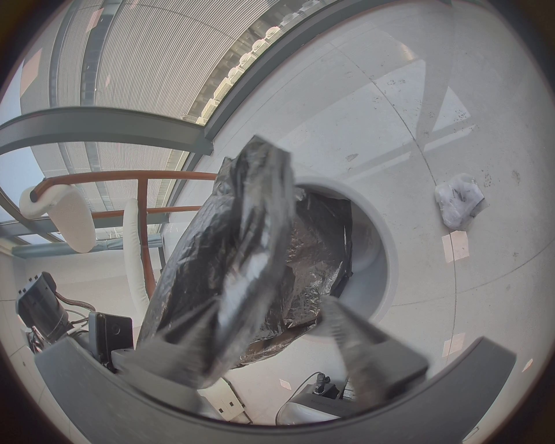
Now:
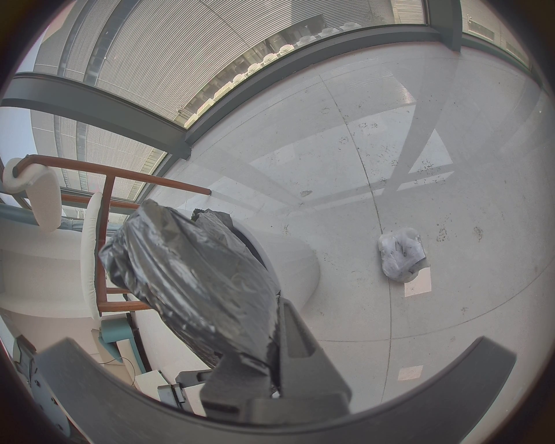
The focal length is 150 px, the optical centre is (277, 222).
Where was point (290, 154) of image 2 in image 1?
[324, 122]
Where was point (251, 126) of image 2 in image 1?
[273, 105]
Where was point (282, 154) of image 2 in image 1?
[316, 123]
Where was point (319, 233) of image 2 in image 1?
[374, 195]
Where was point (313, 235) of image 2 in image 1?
[368, 198]
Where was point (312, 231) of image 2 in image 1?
[367, 194]
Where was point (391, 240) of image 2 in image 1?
[448, 188]
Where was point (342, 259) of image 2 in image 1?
[402, 217]
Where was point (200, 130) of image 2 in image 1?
[218, 124]
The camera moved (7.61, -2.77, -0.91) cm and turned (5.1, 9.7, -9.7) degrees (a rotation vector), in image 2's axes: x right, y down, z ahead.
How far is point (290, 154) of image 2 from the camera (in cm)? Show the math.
In image 1: (324, 122)
Lens distortion: too large to triangulate
Depth ≈ 43.0 cm
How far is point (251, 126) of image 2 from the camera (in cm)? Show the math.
In image 1: (273, 105)
Lens distortion: too large to triangulate
Depth ≈ 53.0 cm
